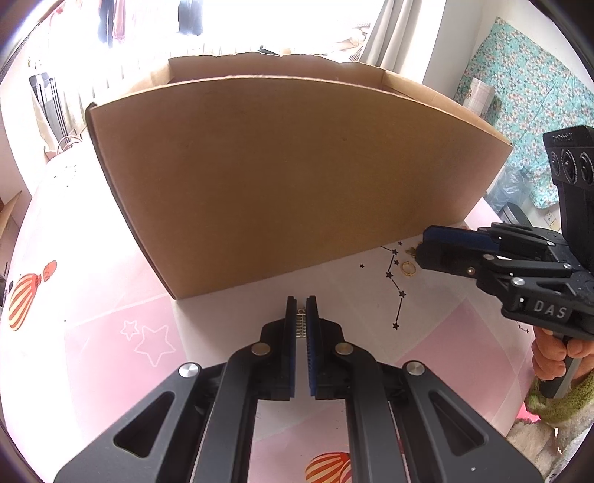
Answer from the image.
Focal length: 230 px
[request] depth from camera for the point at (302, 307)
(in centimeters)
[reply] approximately 12.7 centimeters
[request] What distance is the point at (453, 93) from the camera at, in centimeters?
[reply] approximately 107.5 centimeters
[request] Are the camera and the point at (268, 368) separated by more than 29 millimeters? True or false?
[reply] true
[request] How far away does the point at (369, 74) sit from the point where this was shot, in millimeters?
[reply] approximately 236 millimeters
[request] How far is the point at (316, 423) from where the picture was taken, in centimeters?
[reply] approximately 8.8 centimeters
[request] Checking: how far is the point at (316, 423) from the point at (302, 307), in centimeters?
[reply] approximately 6.6 centimeters
